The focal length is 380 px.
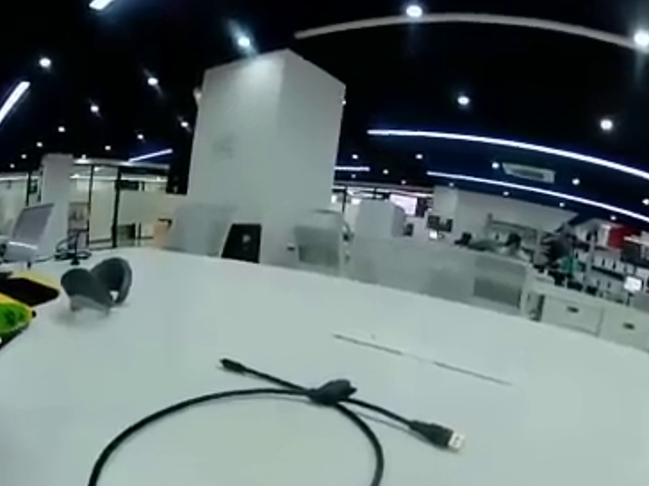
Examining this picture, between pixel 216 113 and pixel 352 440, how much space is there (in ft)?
12.516

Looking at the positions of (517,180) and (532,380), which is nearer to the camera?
(532,380)

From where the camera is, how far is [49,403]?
29.2 centimetres

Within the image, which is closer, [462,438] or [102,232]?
[462,438]

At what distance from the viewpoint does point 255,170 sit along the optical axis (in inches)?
133.09

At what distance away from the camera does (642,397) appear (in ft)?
1.482

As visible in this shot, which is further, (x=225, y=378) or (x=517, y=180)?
(x=517, y=180)

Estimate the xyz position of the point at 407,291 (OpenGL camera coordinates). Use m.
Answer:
(0.300, -0.169, -1.331)

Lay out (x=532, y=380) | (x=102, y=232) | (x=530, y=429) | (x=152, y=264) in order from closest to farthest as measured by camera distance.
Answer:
1. (x=530, y=429)
2. (x=532, y=380)
3. (x=152, y=264)
4. (x=102, y=232)

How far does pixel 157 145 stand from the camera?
6543mm

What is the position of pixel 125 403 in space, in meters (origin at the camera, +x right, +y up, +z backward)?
(-0.210, -0.153, -0.324)

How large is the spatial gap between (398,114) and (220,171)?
3.076 metres

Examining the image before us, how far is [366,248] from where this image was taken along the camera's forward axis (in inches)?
54.84

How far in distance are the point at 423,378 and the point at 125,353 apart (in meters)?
0.422

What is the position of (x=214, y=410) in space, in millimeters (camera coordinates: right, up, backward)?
(-112, -162, -336)

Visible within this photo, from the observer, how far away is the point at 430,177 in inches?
255.77

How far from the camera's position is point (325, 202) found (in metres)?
4.090

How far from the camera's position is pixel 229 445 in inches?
10.88

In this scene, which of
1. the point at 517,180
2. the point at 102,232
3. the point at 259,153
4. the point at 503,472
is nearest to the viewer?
the point at 503,472

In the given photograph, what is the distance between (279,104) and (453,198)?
15.306ft

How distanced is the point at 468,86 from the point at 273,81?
7.769 feet

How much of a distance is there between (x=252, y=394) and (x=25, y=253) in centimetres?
115.5

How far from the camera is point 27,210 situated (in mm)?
1147
